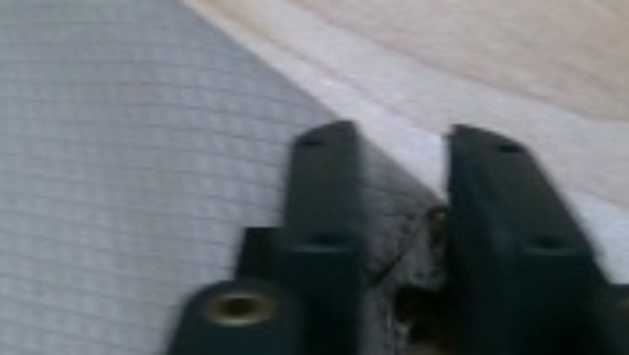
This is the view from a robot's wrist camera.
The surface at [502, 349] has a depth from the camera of 2.9 inches.
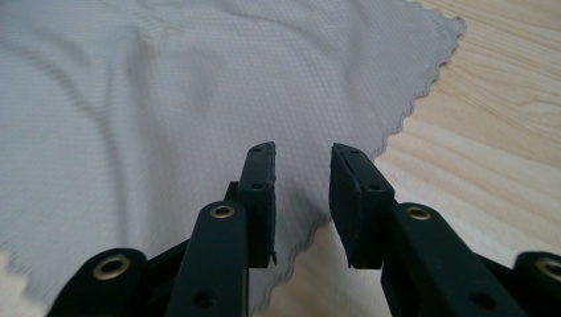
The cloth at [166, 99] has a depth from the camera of 5.6 inches.
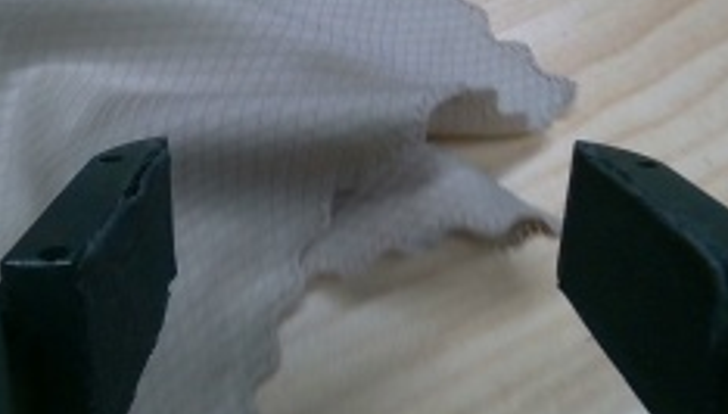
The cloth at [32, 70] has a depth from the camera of 5.0 inches.
